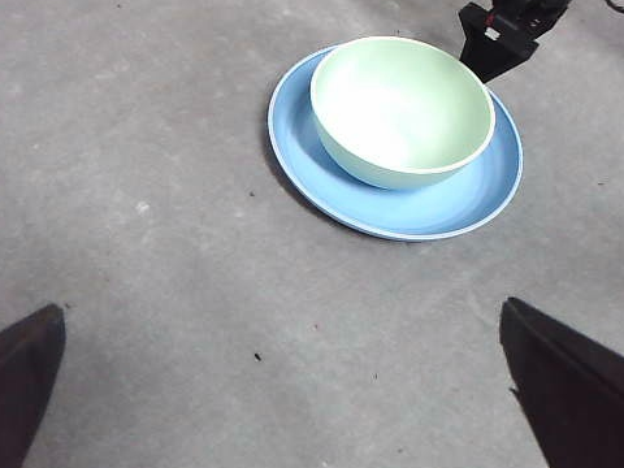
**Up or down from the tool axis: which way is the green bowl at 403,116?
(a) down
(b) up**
(a)

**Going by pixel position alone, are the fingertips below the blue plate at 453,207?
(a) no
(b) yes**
(b)

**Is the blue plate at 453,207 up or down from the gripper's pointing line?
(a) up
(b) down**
(b)

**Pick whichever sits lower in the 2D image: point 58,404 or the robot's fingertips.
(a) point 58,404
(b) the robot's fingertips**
(a)

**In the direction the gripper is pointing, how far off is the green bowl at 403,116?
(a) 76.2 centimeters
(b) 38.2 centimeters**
(b)

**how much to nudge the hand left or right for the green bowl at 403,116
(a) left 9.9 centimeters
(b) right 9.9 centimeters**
(b)

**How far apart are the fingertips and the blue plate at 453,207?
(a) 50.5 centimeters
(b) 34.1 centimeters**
(b)

